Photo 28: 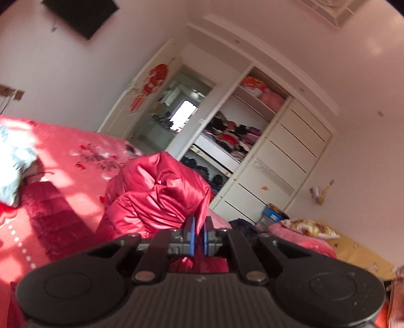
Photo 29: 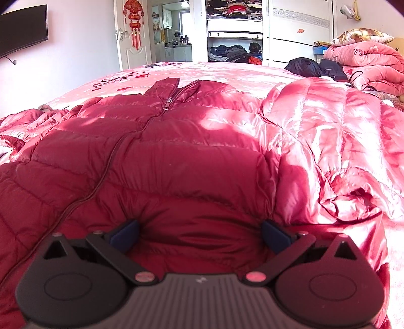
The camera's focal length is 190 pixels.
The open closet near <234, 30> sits 171 cm from the camera.
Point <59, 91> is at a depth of 126 cm.
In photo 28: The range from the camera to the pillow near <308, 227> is 109 cm.
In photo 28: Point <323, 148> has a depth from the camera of 225 cm.
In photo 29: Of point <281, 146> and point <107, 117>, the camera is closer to point <281, 146>.
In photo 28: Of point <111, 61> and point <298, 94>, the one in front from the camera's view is point <111, 61>.
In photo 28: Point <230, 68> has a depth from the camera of 267 cm.
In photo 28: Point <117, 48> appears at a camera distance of 148 cm.
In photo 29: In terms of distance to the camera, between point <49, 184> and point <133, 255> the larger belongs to point <49, 184>.
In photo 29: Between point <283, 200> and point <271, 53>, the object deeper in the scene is point <271, 53>.
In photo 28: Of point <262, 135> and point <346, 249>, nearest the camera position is point <346, 249>.
